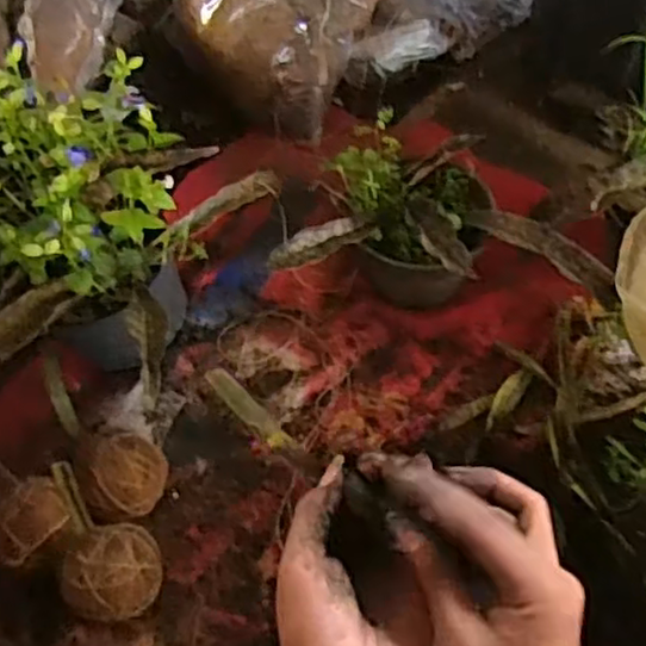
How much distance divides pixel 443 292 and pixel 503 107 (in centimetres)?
30.1

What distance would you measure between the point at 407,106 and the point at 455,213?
317mm

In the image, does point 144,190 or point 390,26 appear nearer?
point 144,190

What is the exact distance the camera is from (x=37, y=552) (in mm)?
660

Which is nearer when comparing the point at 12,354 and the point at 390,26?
the point at 12,354

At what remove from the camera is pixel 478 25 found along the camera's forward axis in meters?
0.980

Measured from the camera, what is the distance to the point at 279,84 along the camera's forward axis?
35.70 inches

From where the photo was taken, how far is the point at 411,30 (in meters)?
0.946

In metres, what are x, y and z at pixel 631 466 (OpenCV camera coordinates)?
(0.259, 0.117, 0.699)

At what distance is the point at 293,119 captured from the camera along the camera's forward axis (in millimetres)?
924

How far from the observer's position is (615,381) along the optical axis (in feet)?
2.499

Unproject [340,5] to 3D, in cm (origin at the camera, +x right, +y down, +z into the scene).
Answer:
(2.1, -37.4, 92.2)

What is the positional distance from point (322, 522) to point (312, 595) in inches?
1.45

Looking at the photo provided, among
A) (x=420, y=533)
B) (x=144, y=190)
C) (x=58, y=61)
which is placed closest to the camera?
(x=420, y=533)

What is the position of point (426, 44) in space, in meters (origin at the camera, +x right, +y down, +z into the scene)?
(0.125, -0.338, 0.953)

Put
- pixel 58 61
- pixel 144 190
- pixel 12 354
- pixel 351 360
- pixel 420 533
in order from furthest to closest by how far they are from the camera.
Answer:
pixel 58 61 → pixel 351 360 → pixel 12 354 → pixel 144 190 → pixel 420 533

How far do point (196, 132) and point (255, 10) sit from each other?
0.195 meters

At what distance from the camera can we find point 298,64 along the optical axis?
0.907 m

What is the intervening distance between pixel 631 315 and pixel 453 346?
23.4cm

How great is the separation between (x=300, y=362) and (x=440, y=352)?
0.433 ft

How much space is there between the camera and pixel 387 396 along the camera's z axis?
764mm

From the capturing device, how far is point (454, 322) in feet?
2.572

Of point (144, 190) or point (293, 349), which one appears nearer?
point (144, 190)
